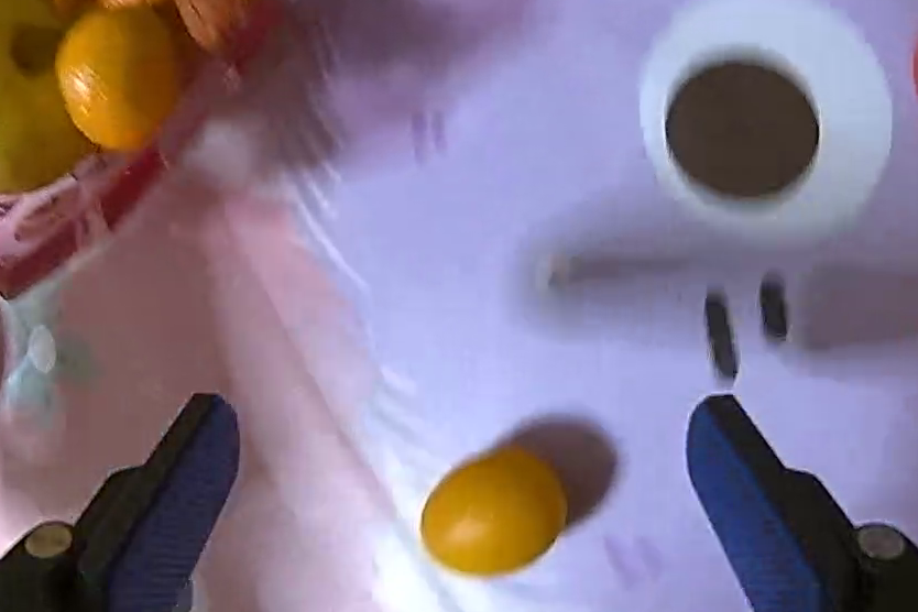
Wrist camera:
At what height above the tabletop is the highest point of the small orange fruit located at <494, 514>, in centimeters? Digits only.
2.7
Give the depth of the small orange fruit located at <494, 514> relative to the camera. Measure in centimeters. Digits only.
14.4
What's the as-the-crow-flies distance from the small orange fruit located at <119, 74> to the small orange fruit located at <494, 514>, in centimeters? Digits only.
14.5
